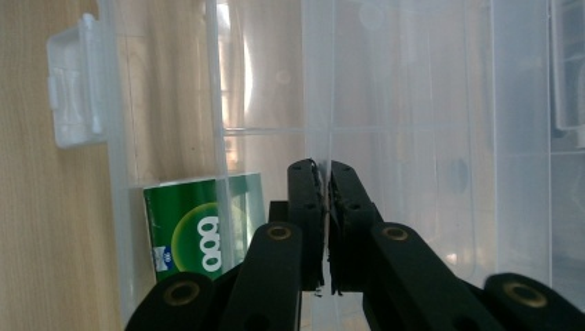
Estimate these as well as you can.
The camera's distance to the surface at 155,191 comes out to 0.182 meters.
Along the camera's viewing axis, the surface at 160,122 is 0.256 meters out.
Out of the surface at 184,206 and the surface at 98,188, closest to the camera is the surface at 184,206.
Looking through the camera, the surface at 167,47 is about 0.259 meters away.
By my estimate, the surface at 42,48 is 0.222 meters from the camera.
